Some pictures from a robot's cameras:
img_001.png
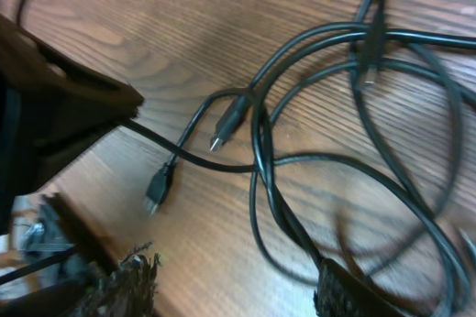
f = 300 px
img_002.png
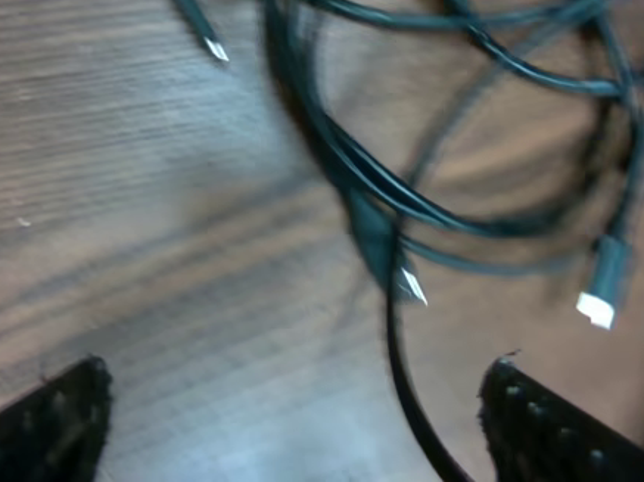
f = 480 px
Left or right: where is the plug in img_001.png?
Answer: Left
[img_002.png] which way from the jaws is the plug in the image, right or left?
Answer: Right
